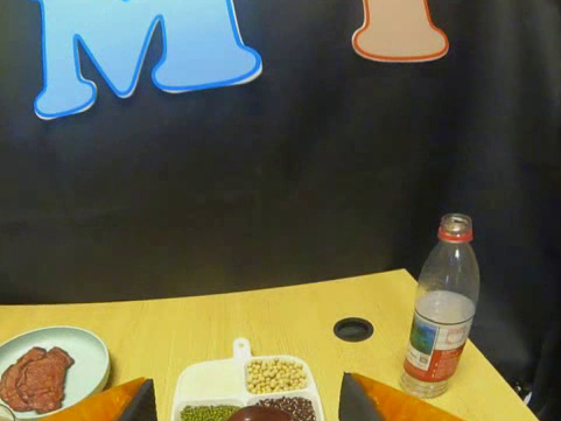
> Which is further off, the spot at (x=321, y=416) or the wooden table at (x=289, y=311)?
The more distant is the wooden table at (x=289, y=311).
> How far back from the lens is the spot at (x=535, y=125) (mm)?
It's roughly 469 mm from the lens.
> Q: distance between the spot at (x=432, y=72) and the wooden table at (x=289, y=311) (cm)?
Straight line: 42.7 cm.
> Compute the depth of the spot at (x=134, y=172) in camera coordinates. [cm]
The spot at (x=134, y=172) sits about 47.1 cm away.
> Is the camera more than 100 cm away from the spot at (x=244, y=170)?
Nope.
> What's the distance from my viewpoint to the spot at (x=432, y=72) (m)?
That's 0.458 m.
